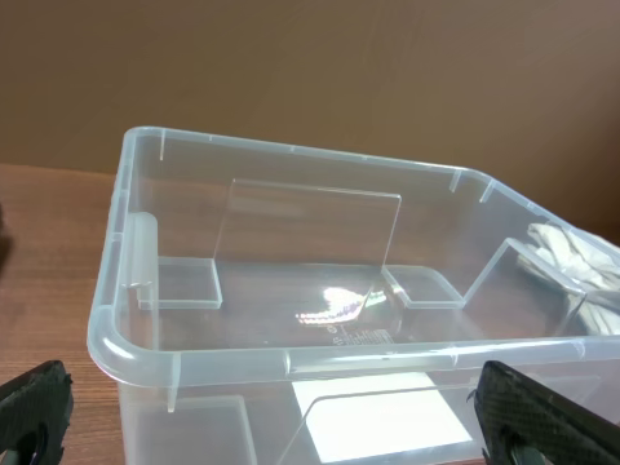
Seen from the camera, which is farther off, the point at column 426, row 212 or the point at column 415, row 351?
Answer:
The point at column 426, row 212
Say which is nearer to the lens: the point at column 367, row 220 or the point at column 187, row 301.
Answer:
The point at column 187, row 301
How far into the scene is the point at column 249, row 142, counting from the camera?
Answer:
Around 38.6 cm
Could you estimate how far the point at column 473, row 362 is from the camera?
Answer:
Around 19.7 cm
Need depth of the point at column 7, row 416 from the camera.
Answer:
Around 6.9 cm
Give an estimate of the distance between the point at column 249, row 142 and the point at column 367, row 220.
Answer:
Around 16.0 cm
Using depth, how far is the point at column 415, row 351 from the point at column 7, row 416?
Answer:
Around 15.4 cm
